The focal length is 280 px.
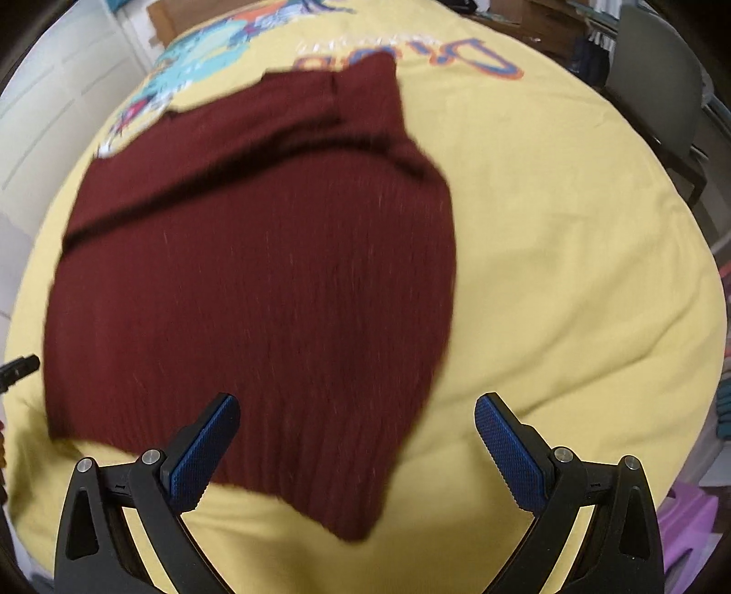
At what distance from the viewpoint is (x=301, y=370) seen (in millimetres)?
149

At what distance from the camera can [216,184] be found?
205mm

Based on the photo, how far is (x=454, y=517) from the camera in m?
0.12

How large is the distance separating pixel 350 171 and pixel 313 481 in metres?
0.20

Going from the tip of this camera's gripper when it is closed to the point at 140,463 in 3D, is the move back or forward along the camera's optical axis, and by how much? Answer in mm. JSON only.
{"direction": "back", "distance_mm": 75}

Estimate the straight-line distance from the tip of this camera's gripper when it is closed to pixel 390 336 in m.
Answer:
0.03

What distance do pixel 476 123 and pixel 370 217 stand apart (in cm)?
16.0

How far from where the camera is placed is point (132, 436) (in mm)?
149

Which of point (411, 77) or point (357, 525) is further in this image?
point (411, 77)

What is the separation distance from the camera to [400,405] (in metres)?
0.14

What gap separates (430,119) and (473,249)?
148mm

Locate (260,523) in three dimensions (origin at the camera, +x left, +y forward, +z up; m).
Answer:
(0.062, 0.130, -0.130)

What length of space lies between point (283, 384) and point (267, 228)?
10.4 cm

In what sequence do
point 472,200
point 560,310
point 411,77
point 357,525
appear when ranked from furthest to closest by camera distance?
1. point 411,77
2. point 472,200
3. point 560,310
4. point 357,525

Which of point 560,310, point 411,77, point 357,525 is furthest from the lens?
point 411,77

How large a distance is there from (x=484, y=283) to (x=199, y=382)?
0.18 metres

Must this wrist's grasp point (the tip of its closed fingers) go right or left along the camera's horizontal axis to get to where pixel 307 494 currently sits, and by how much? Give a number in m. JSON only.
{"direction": "left", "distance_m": 0.031}

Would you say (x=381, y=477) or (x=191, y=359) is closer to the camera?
(x=381, y=477)

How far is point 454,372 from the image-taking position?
0.474 ft

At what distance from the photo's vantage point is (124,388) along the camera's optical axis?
15.9 centimetres

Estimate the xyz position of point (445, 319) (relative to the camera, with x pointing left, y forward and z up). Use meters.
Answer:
(-0.046, 0.150, -0.004)

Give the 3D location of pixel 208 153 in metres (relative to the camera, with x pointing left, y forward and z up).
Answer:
(0.150, 0.215, 0.154)

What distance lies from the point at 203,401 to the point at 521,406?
0.19 m

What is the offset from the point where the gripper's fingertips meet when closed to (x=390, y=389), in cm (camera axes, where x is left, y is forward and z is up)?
(-1.4, 1.3, -0.4)

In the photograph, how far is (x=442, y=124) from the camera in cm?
20.8

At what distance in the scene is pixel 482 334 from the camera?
0.15 meters

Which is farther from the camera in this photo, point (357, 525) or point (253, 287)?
point (253, 287)
